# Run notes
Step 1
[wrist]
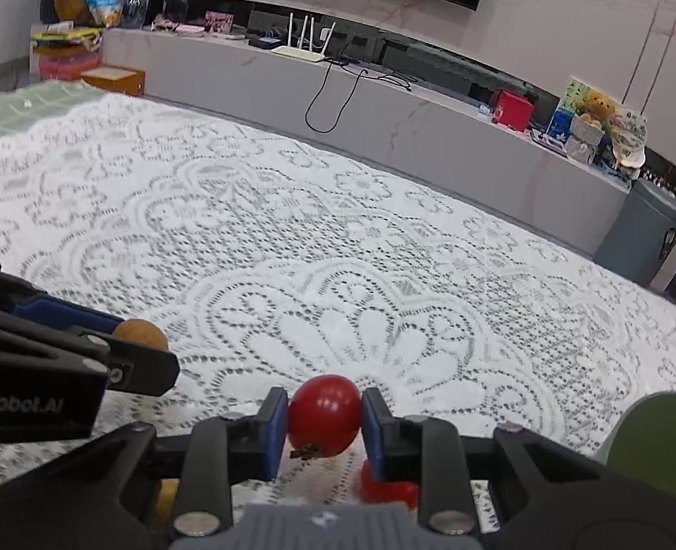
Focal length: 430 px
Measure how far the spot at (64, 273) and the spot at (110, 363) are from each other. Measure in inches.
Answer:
6.1
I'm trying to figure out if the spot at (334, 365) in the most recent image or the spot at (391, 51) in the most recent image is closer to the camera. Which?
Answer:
spot at (334, 365) in the most recent image
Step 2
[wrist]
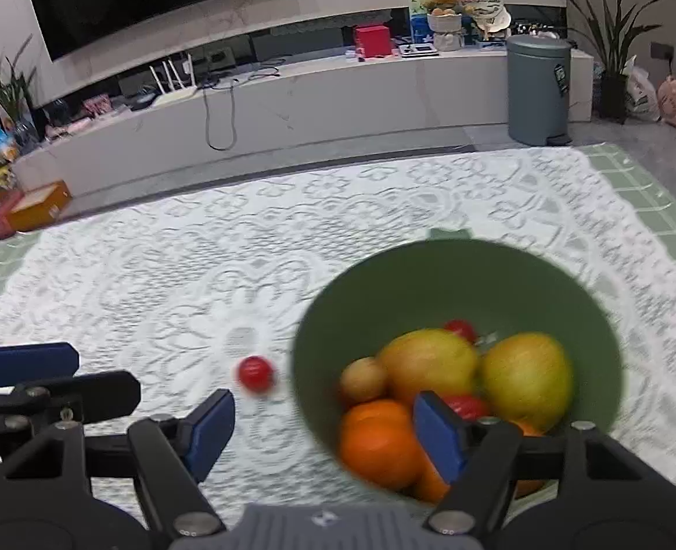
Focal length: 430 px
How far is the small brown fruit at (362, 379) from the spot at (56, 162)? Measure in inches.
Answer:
85.2
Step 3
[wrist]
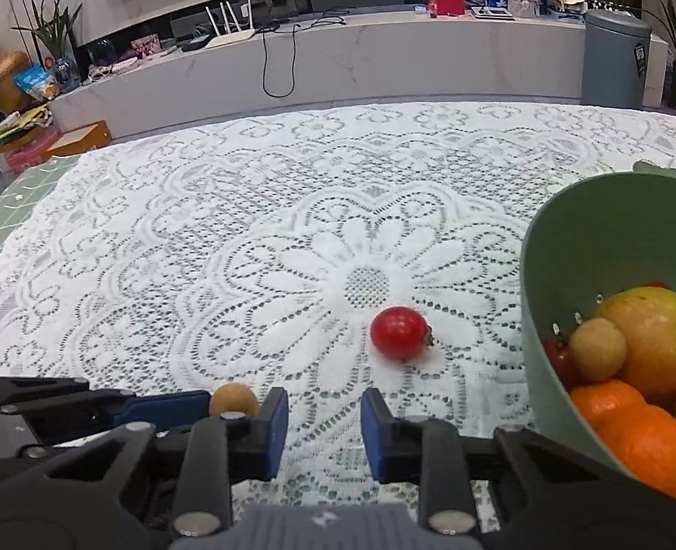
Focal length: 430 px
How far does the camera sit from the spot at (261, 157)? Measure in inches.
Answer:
17.6
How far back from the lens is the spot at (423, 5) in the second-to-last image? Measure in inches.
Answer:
62.4
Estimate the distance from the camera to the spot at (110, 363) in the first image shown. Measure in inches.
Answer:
4.8
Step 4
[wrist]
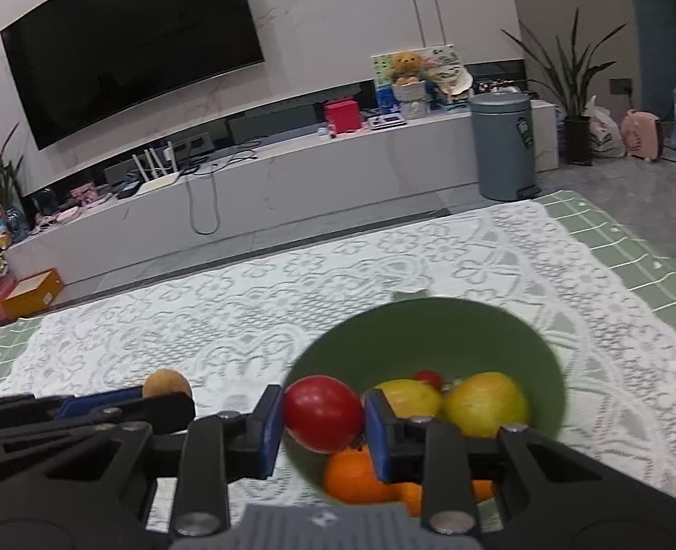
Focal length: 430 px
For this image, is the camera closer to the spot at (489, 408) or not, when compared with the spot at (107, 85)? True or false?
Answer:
true
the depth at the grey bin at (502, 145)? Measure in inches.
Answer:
60.1
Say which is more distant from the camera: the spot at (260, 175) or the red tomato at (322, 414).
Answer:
spot at (260, 175)
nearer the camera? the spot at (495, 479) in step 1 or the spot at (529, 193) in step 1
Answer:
spot at (495, 479) in step 1
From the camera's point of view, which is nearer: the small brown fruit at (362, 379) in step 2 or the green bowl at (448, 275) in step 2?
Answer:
small brown fruit
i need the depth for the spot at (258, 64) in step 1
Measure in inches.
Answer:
62.2
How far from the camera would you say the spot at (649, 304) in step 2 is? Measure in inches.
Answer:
12.8
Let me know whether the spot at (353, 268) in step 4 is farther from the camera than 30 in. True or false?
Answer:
false
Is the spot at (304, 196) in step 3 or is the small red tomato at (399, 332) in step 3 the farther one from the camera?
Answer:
spot at (304, 196) in step 3
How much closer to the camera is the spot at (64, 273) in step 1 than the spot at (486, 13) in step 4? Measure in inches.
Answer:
57.3
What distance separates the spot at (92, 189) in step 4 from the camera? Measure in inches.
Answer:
78.3
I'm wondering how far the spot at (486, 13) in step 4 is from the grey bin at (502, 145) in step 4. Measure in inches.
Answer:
29.6
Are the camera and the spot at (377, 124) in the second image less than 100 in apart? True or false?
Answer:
true
